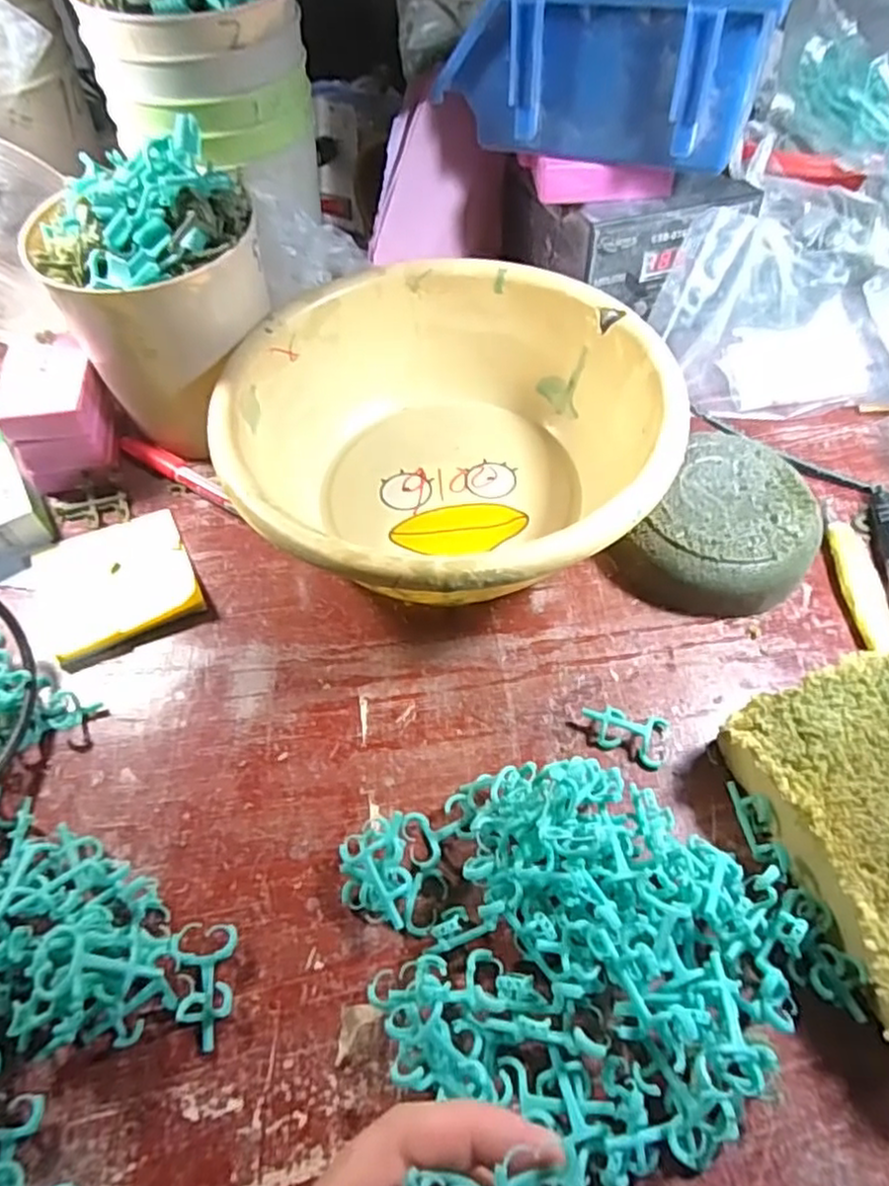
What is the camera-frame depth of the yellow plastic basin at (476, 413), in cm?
36.7
